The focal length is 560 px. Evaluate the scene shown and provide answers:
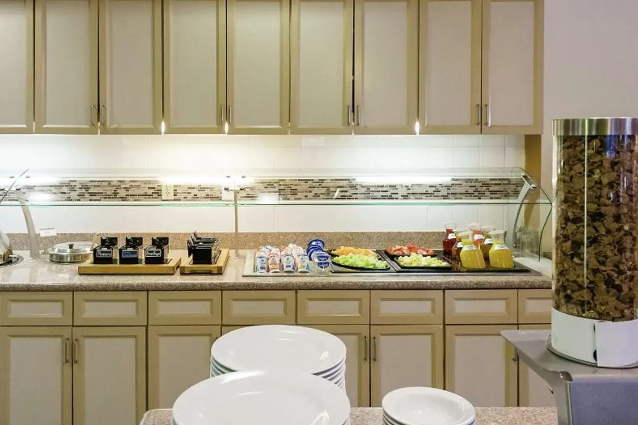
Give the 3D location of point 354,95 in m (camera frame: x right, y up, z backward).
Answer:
(0.18, 0.65, -3.09)

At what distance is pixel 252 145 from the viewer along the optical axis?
3.37 metres

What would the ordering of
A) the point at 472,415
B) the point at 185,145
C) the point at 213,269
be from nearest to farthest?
the point at 472,415 → the point at 213,269 → the point at 185,145

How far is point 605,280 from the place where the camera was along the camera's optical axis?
89cm

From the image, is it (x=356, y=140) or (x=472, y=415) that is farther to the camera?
(x=356, y=140)

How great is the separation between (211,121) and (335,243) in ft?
3.48

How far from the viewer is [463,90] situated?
10.3 feet

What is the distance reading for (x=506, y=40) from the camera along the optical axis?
3.17 metres

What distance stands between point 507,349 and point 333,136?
4.89 feet

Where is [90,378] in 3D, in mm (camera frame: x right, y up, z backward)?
(-1105, -802, -2626)

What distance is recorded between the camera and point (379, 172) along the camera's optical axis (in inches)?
136

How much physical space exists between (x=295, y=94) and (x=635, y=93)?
194 centimetres

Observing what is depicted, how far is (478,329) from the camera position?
2819mm

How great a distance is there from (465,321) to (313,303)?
744mm

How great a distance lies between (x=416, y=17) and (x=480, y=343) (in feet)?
5.71

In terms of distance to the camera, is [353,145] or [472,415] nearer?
[472,415]

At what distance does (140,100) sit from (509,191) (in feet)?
7.36

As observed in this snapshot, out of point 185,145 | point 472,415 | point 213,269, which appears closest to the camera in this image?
point 472,415

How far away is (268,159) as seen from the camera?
339cm

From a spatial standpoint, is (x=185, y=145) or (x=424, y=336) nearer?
(x=424, y=336)

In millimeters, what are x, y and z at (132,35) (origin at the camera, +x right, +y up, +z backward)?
(-1017, 961, -2944)

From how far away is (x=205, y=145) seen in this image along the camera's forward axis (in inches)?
131

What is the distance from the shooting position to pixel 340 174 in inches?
135
